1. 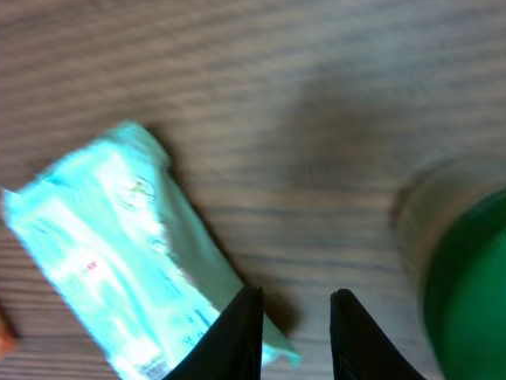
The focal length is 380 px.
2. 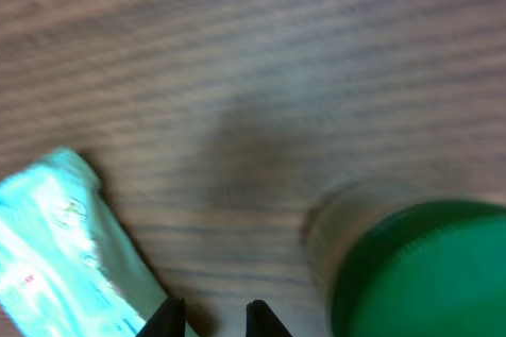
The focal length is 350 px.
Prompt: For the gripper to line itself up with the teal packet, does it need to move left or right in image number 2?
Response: Left.

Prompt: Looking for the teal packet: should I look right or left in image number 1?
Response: Left.

